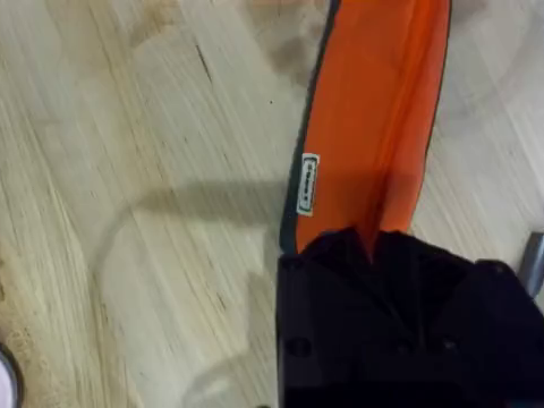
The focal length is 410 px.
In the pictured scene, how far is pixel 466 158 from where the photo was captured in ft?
0.955

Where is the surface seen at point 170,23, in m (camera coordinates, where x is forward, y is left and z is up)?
(0.303, 0.074, 0.132)

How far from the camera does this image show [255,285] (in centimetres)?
29.7

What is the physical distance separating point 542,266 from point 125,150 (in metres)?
0.301

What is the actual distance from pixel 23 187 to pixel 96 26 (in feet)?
0.432

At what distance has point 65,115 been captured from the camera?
30.6 centimetres

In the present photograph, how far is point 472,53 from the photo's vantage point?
0.292 metres

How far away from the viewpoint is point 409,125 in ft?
0.660

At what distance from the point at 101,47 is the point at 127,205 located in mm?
119

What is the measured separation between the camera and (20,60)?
308 millimetres

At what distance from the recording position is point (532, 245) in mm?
284

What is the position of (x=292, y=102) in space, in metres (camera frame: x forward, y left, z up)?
(0.298, -0.015, 0.073)

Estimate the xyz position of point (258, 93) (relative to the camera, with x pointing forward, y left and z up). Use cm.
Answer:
(29.9, 0.9, 8.0)

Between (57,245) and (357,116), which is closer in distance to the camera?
(357,116)

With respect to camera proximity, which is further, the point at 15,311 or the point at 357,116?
the point at 15,311

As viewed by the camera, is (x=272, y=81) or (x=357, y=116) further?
(x=272, y=81)

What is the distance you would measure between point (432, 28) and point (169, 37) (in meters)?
0.187

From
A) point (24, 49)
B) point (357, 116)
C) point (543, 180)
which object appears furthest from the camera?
point (24, 49)

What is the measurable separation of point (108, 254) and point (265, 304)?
0.398ft

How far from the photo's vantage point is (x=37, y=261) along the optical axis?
1.001 feet

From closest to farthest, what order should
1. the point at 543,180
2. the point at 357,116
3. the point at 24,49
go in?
the point at 357,116 → the point at 543,180 → the point at 24,49

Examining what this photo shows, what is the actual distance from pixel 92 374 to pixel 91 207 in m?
0.123

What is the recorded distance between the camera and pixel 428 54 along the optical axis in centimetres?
20.5
